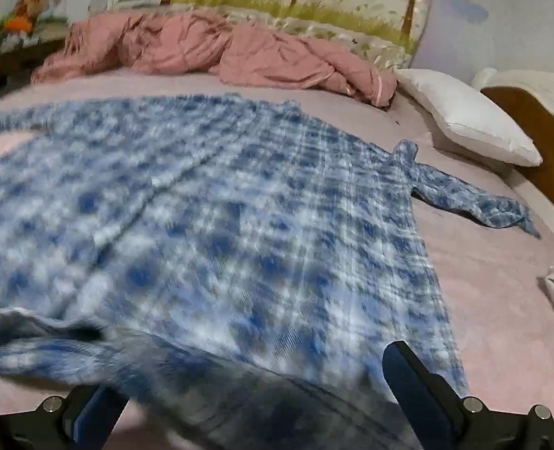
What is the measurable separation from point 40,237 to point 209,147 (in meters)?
0.259

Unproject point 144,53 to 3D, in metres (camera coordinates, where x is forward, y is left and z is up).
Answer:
(0.927, 0.519, 0.717)

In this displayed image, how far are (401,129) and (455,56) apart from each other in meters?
0.744

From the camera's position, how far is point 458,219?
391mm

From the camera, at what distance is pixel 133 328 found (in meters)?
0.142

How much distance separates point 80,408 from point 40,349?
8.8 cm

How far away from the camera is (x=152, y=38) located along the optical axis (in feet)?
3.036

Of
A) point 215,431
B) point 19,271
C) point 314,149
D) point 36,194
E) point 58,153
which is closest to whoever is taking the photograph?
point 215,431

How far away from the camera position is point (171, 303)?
16.2cm

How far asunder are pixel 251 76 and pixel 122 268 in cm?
96.1

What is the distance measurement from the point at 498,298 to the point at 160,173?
0.403 m

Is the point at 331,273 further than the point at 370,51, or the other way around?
the point at 370,51

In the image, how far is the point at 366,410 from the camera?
0.121 meters

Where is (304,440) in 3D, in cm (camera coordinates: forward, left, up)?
(10.4, -1.4, -9.7)

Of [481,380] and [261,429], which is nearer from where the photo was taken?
[261,429]

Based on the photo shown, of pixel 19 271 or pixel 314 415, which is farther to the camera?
pixel 19 271

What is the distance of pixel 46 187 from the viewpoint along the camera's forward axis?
24.1 centimetres

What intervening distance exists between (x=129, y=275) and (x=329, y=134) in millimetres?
497

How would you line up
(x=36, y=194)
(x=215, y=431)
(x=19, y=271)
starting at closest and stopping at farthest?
1. (x=215, y=431)
2. (x=19, y=271)
3. (x=36, y=194)

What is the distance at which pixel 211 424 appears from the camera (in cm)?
9.9

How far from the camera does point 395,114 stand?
1.032 metres

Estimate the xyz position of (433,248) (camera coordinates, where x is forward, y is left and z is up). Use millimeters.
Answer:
(293, -178, -22)

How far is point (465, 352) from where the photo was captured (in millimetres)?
172
